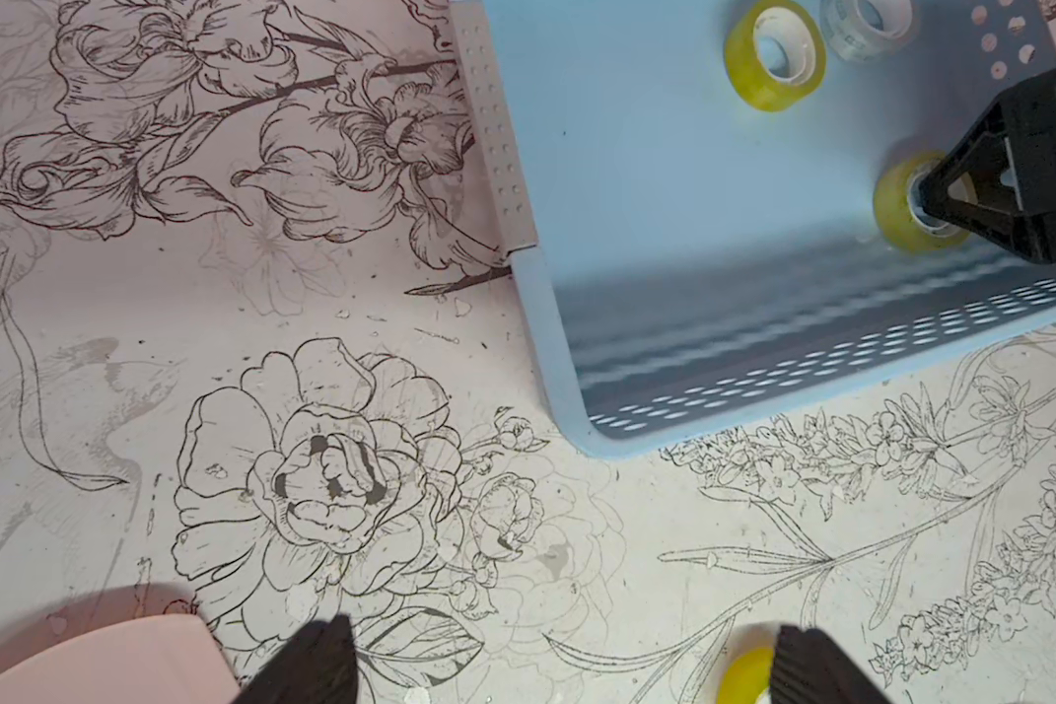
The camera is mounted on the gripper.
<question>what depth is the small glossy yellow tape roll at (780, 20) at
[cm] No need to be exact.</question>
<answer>32 centimeters.</answer>
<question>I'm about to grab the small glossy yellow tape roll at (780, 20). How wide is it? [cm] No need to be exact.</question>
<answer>5 centimeters.</answer>
